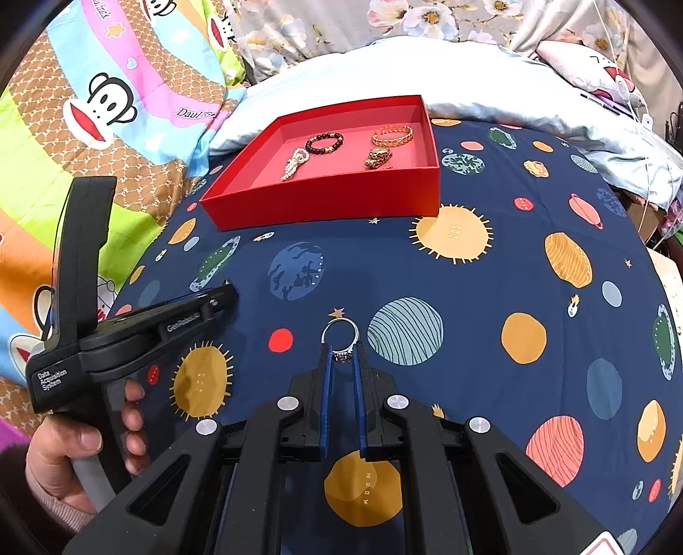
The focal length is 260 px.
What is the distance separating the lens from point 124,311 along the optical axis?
25.8cm

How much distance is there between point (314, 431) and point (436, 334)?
0.115 metres

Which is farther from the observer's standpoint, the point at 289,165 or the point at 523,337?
the point at 289,165

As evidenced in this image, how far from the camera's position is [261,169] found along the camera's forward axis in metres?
0.348

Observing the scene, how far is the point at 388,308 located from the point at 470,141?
0.271m

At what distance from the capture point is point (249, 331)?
0.640 ft

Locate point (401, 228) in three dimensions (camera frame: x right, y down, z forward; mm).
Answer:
(49, -50, 216)

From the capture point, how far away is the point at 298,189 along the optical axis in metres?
0.216

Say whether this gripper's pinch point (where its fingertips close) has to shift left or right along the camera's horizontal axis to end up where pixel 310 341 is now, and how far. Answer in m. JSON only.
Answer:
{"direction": "left", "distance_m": 0.023}

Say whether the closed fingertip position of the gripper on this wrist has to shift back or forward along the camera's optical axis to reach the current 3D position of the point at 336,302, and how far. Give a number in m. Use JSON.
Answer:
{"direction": "forward", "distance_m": 0.062}

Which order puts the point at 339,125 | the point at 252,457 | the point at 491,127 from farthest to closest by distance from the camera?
the point at 339,125 → the point at 491,127 → the point at 252,457

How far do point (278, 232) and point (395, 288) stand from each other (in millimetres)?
130

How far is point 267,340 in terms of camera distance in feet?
0.612

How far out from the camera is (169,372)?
19.0 centimetres

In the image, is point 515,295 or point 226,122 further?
point 226,122

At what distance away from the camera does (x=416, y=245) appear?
0.202 meters

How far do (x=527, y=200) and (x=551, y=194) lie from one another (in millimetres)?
42

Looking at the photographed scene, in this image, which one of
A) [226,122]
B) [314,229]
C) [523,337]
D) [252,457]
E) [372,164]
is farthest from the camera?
[226,122]

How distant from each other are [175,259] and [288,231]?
0.165 m

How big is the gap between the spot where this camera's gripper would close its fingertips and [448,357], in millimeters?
66

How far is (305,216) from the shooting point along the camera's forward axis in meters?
0.243

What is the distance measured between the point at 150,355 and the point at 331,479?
0.119 m

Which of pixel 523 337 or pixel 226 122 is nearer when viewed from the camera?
pixel 523 337

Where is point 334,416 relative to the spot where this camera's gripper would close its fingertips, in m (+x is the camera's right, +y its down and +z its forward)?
(-0.006, 0.041, 0.016)

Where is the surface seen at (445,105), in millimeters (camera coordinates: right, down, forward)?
(158, -282, 317)

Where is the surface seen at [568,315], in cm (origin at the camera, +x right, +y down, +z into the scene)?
(15.9, 2.0, 13.6)

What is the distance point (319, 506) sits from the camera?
0.372ft
